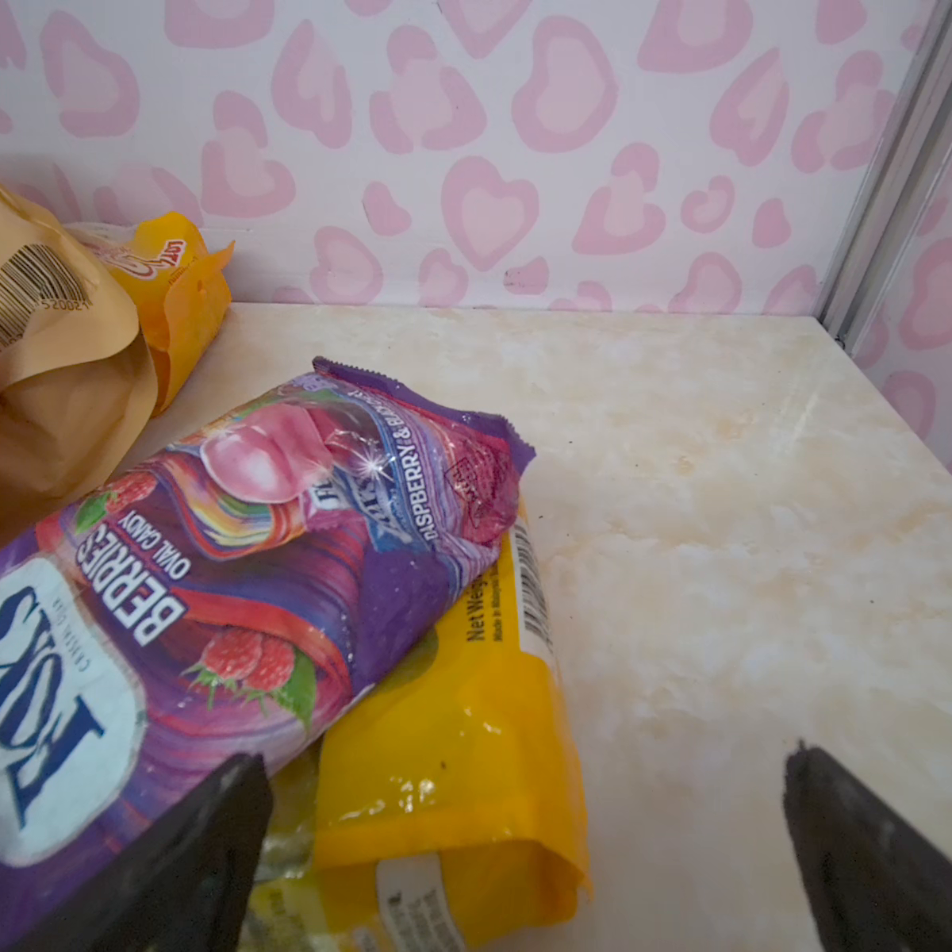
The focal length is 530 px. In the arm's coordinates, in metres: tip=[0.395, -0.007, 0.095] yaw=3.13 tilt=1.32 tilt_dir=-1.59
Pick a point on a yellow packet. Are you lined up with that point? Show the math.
Yellow packet: pixel (424, 850)
Where the gripper would land, going straight down: (515, 822)
Gap right in the image ≈ -0.018 m
Gap up in the image ≈ -0.003 m
Image right, in the arm's axes = (cos(yaw), sin(yaw)) = (cos(3.13), sin(3.13)) = (-1.000, 0.012)
Image up, in the arm's axes = (-sin(yaw), cos(yaw)) = (-0.012, -1.000)
Move = gap right × image right + gap up × image up = -0.018 × (-1.000, 0.012) + (-0.003) × (-0.012, -1.000) = (0.018, 0.003) m
Target = tip + move = (0.395, -0.007) + (0.018, 0.003) = (0.413, -0.004) m
Distance to move = √(0.018² + 0.003²) = 0.018 m
Lined up (within 0.02 m)? 0.018 < 0.02, so yes
